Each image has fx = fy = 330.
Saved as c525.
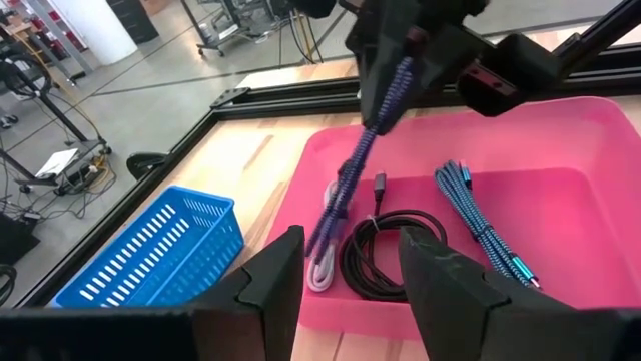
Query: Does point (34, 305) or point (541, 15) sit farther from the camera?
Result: point (541, 15)
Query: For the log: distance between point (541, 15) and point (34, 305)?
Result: 117.8 in
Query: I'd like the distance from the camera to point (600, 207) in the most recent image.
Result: 9.8 in
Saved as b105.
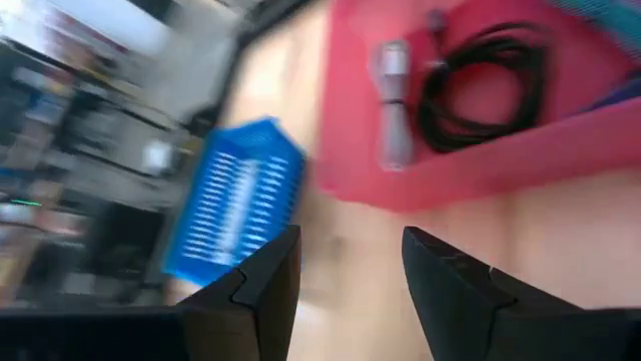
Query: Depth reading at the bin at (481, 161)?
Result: 5.6 in
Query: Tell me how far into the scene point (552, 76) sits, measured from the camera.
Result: 7.4 in
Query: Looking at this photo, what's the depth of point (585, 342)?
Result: 1.6 in
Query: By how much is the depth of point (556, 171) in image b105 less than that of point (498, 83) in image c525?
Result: 3.0 in
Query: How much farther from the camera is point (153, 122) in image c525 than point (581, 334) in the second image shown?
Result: 116.5 in
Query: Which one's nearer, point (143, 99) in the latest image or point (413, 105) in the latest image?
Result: point (413, 105) in the latest image
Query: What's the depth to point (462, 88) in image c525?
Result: 9.8 in
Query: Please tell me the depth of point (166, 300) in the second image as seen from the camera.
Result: 16.2 in
